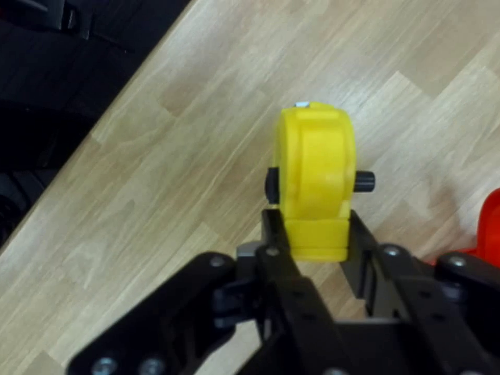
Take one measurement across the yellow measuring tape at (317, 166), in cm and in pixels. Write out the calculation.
True span ≈ 6.3 cm
Edges: (307, 261), (333, 108)
Span in pixels = √((333 − 307)² + (261 − 108)²) = 155 px
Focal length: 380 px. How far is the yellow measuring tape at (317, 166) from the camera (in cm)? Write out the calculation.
Depth = focal length × true span / span in pixels = 380 × 6.3 / 155 = 15.4 cm
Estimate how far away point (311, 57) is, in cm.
22.8
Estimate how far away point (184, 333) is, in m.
0.097
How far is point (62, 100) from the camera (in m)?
1.077
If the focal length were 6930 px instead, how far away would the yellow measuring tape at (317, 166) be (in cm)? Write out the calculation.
Depth = focal length × true span / span in pixels = 6930 × 6.3 / 155 = 281.7 cm
